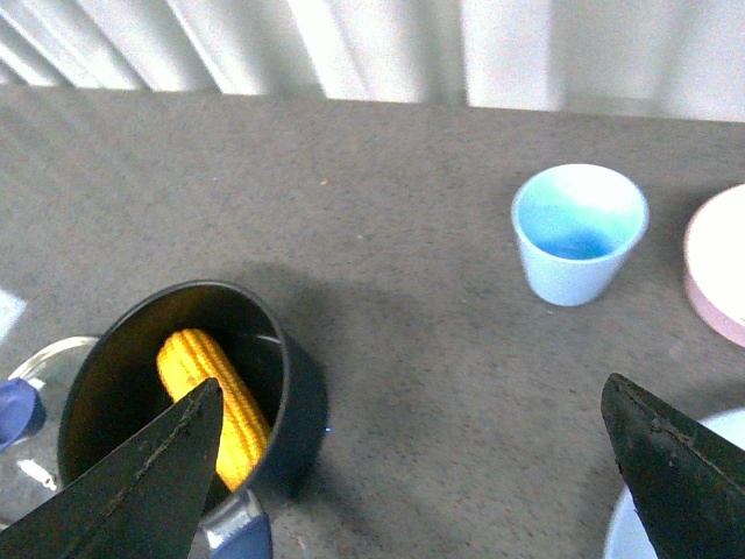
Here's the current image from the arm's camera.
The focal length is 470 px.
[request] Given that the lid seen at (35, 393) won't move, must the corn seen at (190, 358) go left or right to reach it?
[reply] left
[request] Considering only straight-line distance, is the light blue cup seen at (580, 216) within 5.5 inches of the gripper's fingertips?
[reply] nope
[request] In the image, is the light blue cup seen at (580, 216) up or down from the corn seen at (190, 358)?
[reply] up
